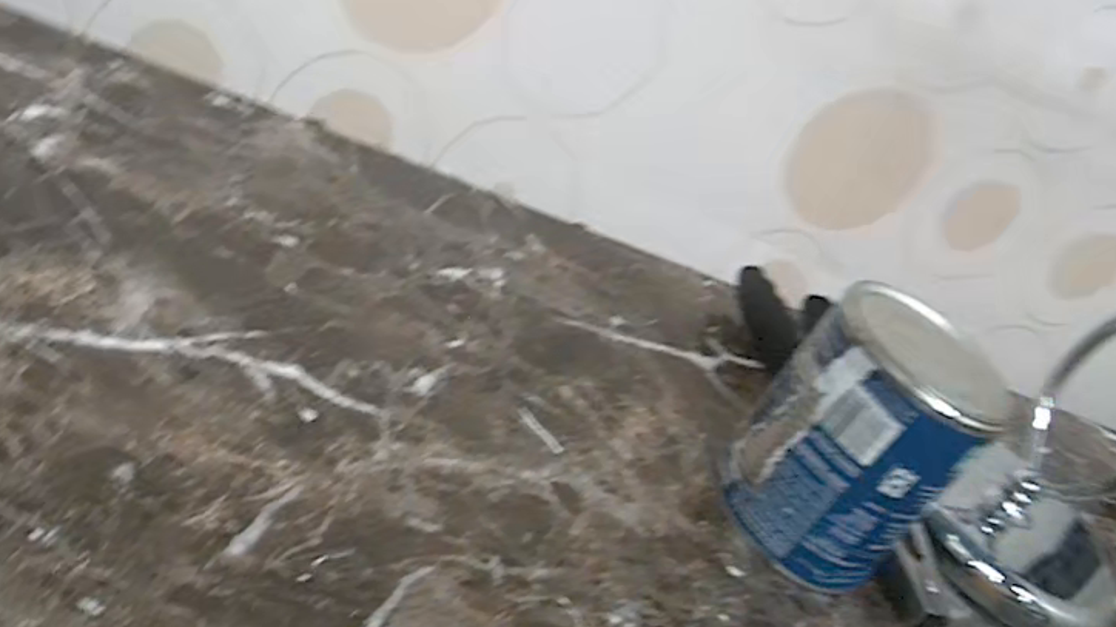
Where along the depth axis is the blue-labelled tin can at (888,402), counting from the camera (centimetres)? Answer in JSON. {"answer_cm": 43.9}
